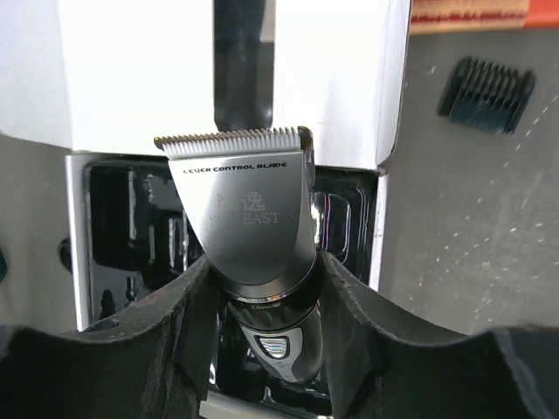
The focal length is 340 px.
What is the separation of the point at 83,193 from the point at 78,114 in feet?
0.228

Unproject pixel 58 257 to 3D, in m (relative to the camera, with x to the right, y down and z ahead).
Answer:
(-0.261, 0.053, 0.401)

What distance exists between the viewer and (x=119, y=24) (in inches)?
9.95

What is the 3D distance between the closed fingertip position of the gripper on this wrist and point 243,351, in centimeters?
17.4

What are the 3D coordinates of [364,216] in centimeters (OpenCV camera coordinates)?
(5.7, 0.2, 22.8)

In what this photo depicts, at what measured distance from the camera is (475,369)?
0.040 metres

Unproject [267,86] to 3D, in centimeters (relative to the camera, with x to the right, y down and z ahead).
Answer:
(-0.8, -8.3, 22.7)

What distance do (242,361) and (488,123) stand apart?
0.265 m

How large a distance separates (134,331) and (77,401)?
0.078 feet

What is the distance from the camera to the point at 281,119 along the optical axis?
0.748 feet

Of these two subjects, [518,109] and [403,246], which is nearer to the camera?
[518,109]

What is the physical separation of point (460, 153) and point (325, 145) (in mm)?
108

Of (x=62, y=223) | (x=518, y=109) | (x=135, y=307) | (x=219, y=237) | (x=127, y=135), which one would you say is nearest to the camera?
(x=135, y=307)

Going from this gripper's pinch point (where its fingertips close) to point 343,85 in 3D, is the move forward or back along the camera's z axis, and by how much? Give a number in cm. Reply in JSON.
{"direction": "forward", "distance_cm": 6.1}

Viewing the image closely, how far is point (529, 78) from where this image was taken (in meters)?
0.226

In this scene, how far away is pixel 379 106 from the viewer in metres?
0.205

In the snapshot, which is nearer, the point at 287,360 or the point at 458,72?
the point at 287,360

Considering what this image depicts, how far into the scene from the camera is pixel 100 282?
31.8 cm

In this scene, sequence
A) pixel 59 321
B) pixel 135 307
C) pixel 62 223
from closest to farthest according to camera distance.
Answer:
pixel 135 307 < pixel 62 223 < pixel 59 321

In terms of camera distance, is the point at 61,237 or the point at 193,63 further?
the point at 61,237

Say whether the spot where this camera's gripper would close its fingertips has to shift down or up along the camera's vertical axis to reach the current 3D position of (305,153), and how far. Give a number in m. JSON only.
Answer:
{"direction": "up", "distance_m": 0.038}

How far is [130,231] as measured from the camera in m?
0.317

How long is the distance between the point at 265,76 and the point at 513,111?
0.556ft

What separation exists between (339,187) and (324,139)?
35 mm

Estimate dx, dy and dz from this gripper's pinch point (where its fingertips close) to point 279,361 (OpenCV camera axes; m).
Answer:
(0.004, 0.048, 0.006)

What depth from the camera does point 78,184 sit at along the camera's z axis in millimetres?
305

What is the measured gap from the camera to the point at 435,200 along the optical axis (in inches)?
10.27
